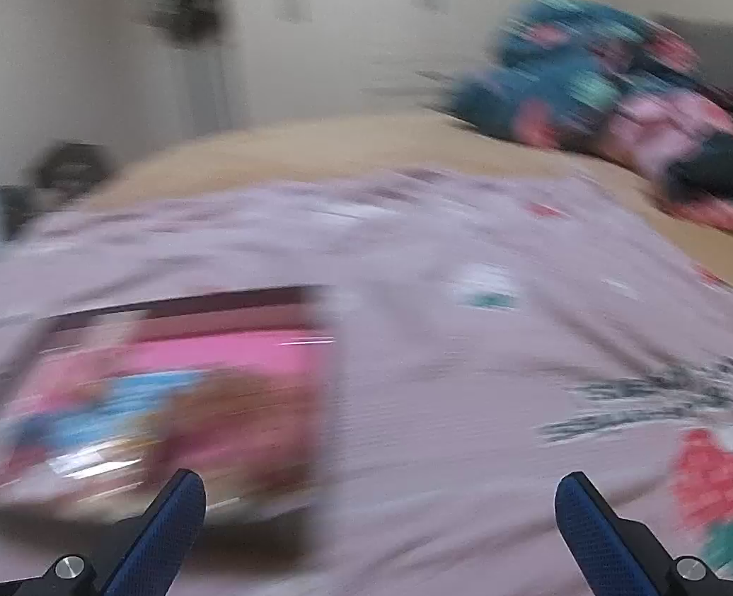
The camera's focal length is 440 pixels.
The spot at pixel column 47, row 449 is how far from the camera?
It's roughly 25.4cm from the lens.
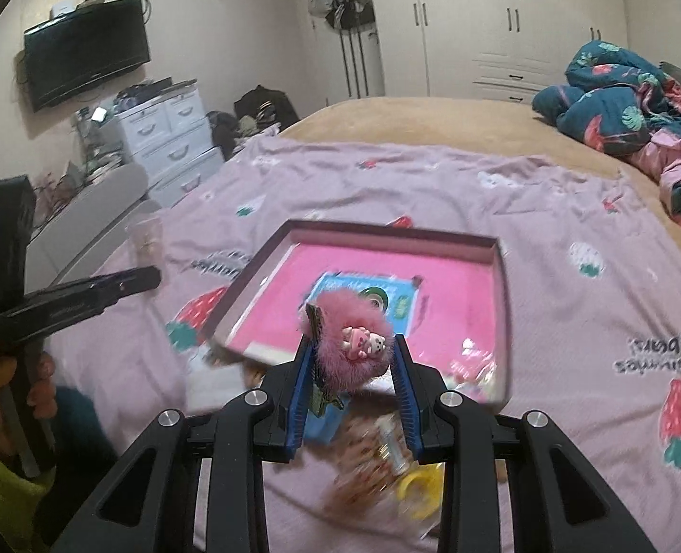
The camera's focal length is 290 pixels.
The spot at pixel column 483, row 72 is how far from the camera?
It's roughly 181.0cm from the lens.
